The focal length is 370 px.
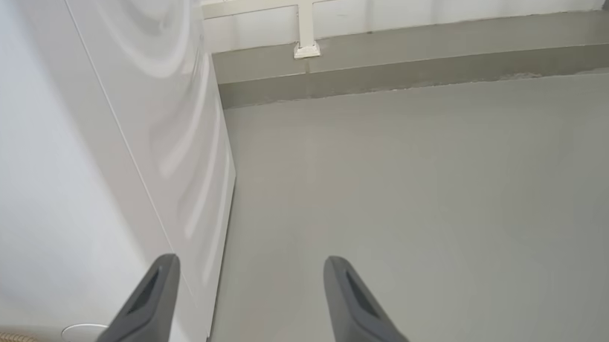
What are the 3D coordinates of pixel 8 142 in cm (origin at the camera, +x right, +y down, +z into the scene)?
(-19.8, -2.1, 22.1)

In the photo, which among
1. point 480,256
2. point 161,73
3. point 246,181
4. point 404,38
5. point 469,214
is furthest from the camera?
point 404,38

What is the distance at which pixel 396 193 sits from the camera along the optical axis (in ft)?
2.326

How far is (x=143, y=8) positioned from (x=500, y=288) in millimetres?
555

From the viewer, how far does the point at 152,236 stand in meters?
0.323

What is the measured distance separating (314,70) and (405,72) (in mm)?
228

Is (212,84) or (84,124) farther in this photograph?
(212,84)

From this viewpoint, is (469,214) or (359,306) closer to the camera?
(359,306)

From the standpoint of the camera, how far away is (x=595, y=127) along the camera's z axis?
0.832 meters

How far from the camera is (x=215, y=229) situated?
554mm

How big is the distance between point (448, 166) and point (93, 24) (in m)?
0.672

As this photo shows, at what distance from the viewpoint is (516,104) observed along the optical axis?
0.931 meters

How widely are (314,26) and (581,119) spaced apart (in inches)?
26.66

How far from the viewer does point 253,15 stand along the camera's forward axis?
1070 millimetres

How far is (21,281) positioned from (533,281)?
0.630 m

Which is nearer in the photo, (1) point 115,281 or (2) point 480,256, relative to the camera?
(1) point 115,281

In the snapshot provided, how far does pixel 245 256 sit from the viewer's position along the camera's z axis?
1.975ft

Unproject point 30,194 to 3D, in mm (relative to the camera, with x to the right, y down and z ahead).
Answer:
(-206, 16, 249)

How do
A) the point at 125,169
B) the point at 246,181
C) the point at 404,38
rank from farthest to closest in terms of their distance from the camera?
the point at 404,38 → the point at 246,181 → the point at 125,169

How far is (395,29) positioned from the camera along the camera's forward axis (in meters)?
1.191

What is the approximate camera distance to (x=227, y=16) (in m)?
1.064

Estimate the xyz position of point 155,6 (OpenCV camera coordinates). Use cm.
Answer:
(-15.1, -16.8, 36.9)

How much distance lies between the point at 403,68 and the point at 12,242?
935 mm
